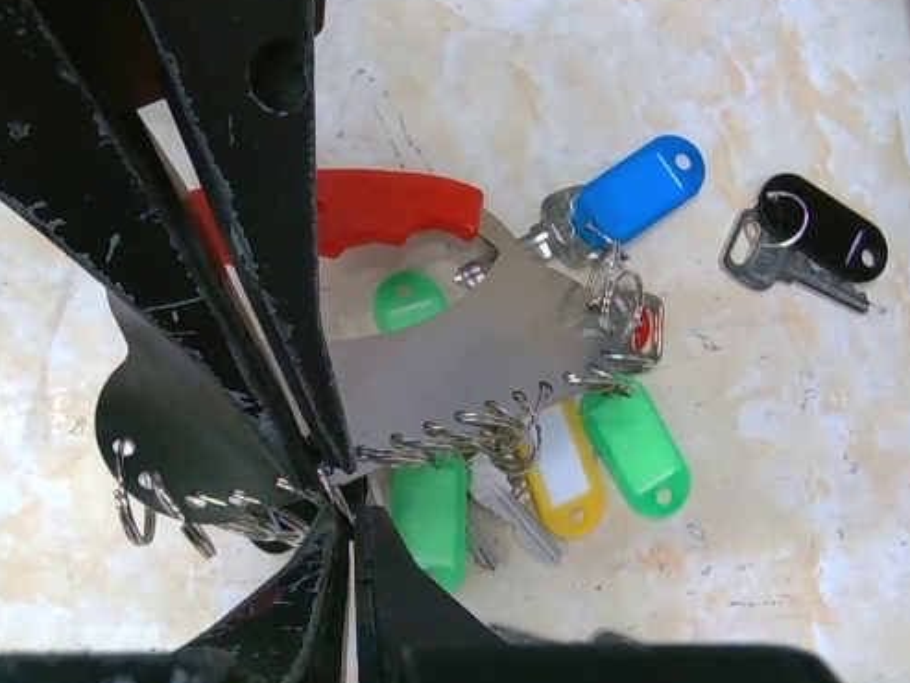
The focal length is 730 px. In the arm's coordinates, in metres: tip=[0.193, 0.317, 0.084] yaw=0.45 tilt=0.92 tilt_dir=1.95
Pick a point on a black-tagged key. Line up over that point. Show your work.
Black-tagged key: at (802, 213)
Going straight down, the gripper lands at: (338, 497)
Error right in the image ≈ 0.147 m
Error up in the image ≈ 0.091 m
Image right, in the arm's axes = (cos(yaw), sin(yaw)) = (cos(0.45), sin(0.45)) = (0.900, 0.435)
Image up, in the arm's axes = (-sin(yaw), cos(yaw)) = (-0.435, 0.900)
Move = error right · image right + error up · image up = 0.147 · (0.900, 0.435) + 0.091 · (-0.435, 0.900) = (0.093, 0.146) m
Goal = tip + move = (0.193, 0.317) + (0.093, 0.146) = (0.286, 0.463) m
Length of the move = √(0.093² + 0.146²) = 0.173 m
Lined up already (within 0.02 m)? 0.173 ≥ 0.02, so no
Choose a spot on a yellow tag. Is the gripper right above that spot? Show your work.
Yellow tag: at (567, 488)
Going straight down, the gripper lands at: (338, 497)
Error right in the image ≈ 0.072 m
Error up in the image ≈ 0.003 m
Image right, in the arm's axes = (cos(yaw), sin(yaw)) = (cos(0.45), sin(0.45)) = (0.900, 0.435)
Image up, in the arm's axes = (-sin(yaw), cos(yaw)) = (-0.435, 0.900)
Move = error right · image right + error up · image up = 0.072 · (0.900, 0.435) + 0.003 · (-0.435, 0.900) = (0.063, 0.034) m
Goal = tip + move = (0.193, 0.317) + (0.063, 0.034) = (0.256, 0.351) m
Length of the move = √(0.063² + 0.034²) = 0.072 m
Lined up (within 0.02 m)? 0.072 ≥ 0.02, so no
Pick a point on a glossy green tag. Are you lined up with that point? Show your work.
Glossy green tag: at (632, 442)
Going straight down, the gripper lands at: (338, 497)
Error right in the image ≈ 0.092 m
Error up in the image ≈ 0.018 m
Image right, in the arm's axes = (cos(yaw), sin(yaw)) = (cos(0.45), sin(0.45)) = (0.900, 0.435)
Image up, in the arm's axes = (-sin(yaw), cos(yaw)) = (-0.435, 0.900)
Move = error right · image right + error up · image up = 0.092 · (0.900, 0.435) + 0.018 · (-0.435, 0.900) = (0.075, 0.056) m
Goal = tip + move = (0.193, 0.317) + (0.075, 0.056) = (0.268, 0.373) m
Length of the move = √(0.075² + 0.056²) = 0.094 m
Lined up (within 0.02 m)? 0.094 ≥ 0.02, so no
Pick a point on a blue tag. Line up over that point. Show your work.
Blue tag: at (658, 179)
Going straight down, the gripper lands at: (338, 497)
Error right in the image ≈ 0.098 m
Error up in the image ≈ 0.100 m
Image right, in the arm's axes = (cos(yaw), sin(yaw)) = (cos(0.45), sin(0.45)) = (0.900, 0.435)
Image up, in the arm's axes = (-sin(yaw), cos(yaw)) = (-0.435, 0.900)
Move = error right · image right + error up · image up = 0.098 · (0.900, 0.435) + 0.100 · (-0.435, 0.900) = (0.045, 0.133) m
Goal = tip + move = (0.193, 0.317) + (0.045, 0.133) = (0.238, 0.450) m
Length of the move = √(0.045² + 0.133²) = 0.140 m
Lined up already (within 0.02 m)? 0.140 ≥ 0.02, so no
